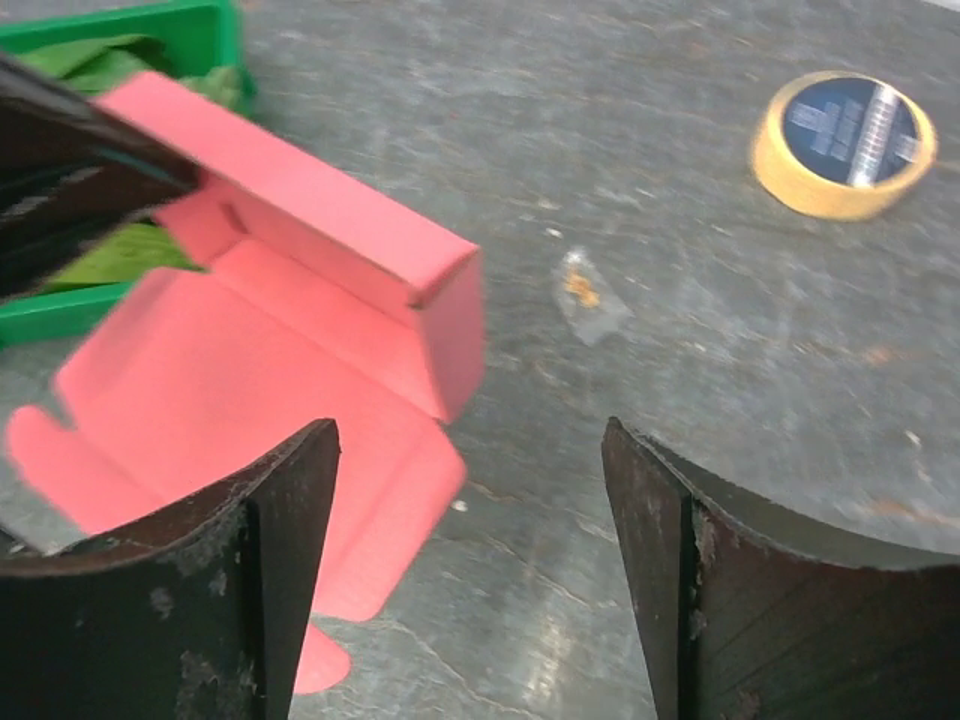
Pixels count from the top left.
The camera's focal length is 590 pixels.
Hey, is the green crate at <201, 30> within 30 cm of your fingertips right now? Return JSON. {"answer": false}
What is the projected distance from the fingertips to the yellowish tape roll at <842, 146> along the approach direction? (Unit: centimeters) Return JSON. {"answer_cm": 28.0}
Lateral shift needed to align the end effector with the yellowish tape roll at <842, 146>? (Unit: centimeters) Return JSON. Use signs: + is right. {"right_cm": 25.5}
